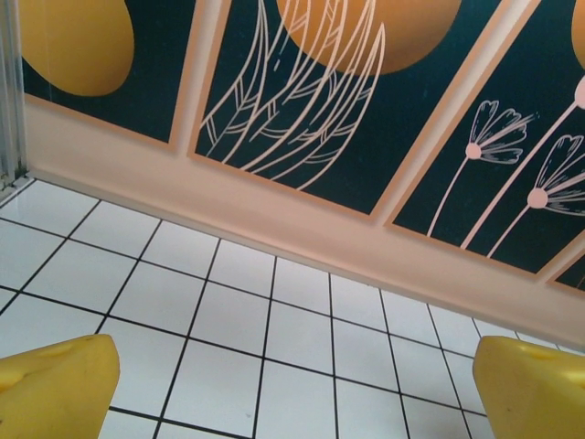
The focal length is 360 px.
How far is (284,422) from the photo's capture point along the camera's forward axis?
40.9 cm

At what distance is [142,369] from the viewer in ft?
1.306

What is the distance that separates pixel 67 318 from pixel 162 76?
338 millimetres

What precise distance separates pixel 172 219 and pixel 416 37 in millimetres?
451

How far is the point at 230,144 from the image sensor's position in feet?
1.829

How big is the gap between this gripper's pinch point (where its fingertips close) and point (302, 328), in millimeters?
446

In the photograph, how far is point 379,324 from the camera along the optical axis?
23.18 inches

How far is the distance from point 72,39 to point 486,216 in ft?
2.233

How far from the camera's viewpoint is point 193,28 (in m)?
0.467

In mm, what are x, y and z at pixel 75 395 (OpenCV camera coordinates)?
(-47, 38, 77)

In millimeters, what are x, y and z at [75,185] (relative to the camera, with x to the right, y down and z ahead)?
(-350, -59, 584)

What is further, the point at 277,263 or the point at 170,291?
the point at 277,263

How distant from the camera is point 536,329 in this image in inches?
29.23

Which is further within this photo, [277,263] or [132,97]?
[277,263]

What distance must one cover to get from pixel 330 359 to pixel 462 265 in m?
0.334

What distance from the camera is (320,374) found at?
1.561 ft

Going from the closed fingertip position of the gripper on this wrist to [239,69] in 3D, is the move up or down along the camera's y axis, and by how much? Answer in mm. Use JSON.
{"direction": "up", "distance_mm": 243}

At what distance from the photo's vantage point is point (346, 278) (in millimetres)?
647

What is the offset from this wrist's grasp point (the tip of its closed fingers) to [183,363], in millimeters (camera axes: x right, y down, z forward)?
(-127, 132, 327)

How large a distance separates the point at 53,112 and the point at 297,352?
50.6 cm

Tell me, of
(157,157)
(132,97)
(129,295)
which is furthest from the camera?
(157,157)

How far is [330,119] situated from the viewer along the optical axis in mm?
528

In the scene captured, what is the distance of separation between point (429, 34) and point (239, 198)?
36.4cm

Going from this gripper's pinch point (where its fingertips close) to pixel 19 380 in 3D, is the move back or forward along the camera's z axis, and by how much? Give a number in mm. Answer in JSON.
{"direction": "back", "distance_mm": 24}

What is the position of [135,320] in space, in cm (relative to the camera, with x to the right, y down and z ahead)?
(-19.0, 12.1, 44.1)

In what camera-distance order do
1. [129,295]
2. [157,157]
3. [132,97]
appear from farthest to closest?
[157,157], [132,97], [129,295]
